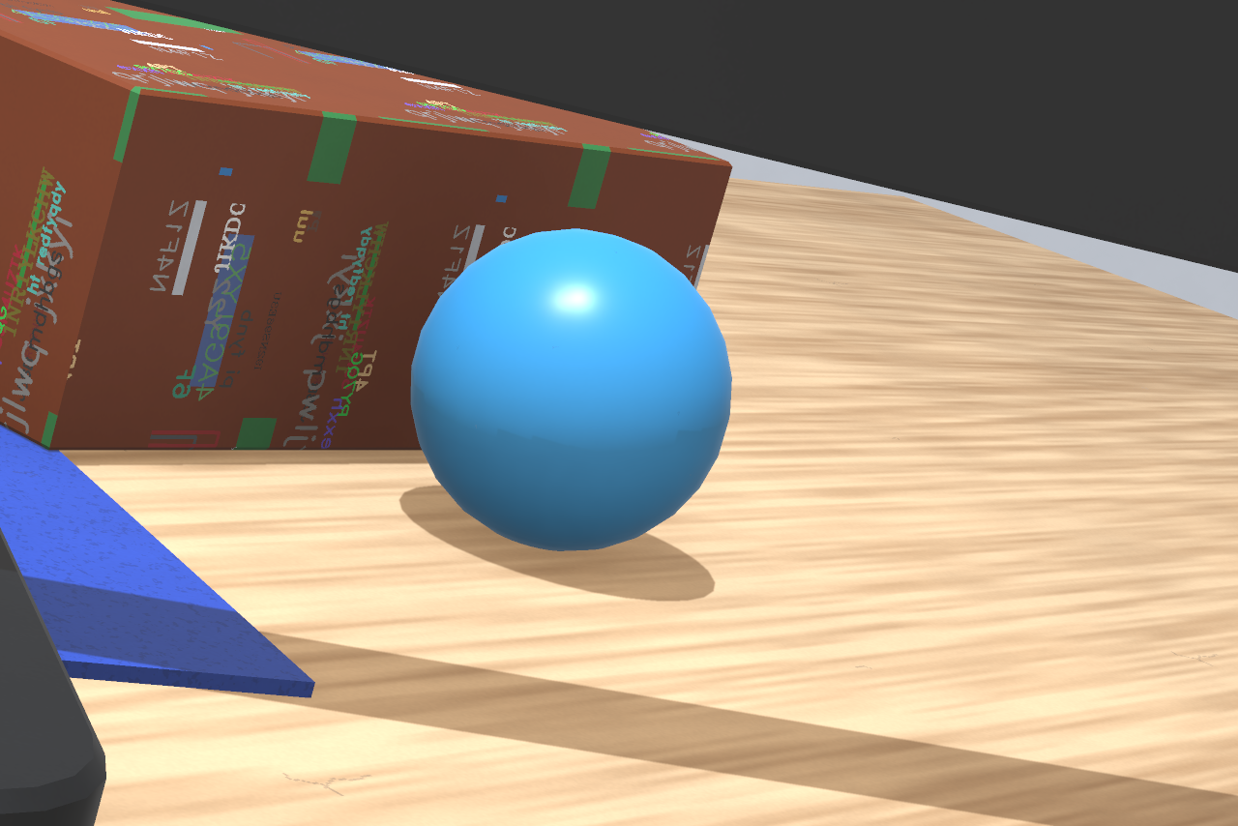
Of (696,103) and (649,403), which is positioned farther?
(649,403)

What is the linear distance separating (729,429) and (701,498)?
0.254 feet

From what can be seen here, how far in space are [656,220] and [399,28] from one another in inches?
8.66

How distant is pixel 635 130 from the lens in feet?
2.158

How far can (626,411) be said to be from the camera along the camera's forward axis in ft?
1.772

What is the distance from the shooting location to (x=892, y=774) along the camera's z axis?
19.51 inches

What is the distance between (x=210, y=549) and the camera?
1.671 feet

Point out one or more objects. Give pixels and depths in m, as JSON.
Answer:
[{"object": "ball", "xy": [571, 390], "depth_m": 0.538}]

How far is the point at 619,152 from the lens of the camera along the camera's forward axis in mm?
620

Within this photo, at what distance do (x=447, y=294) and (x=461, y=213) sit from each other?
0.035 m

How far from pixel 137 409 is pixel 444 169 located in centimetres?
7.7

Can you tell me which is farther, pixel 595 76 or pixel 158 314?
pixel 158 314

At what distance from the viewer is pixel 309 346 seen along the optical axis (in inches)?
22.45

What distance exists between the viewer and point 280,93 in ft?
1.836

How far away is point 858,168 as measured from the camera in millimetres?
447

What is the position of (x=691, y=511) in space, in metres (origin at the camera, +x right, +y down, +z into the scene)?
(0.014, 0.019, 0.631)

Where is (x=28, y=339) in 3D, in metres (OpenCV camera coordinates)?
(-0.098, -0.012, 0.532)

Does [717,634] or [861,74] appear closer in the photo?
[861,74]
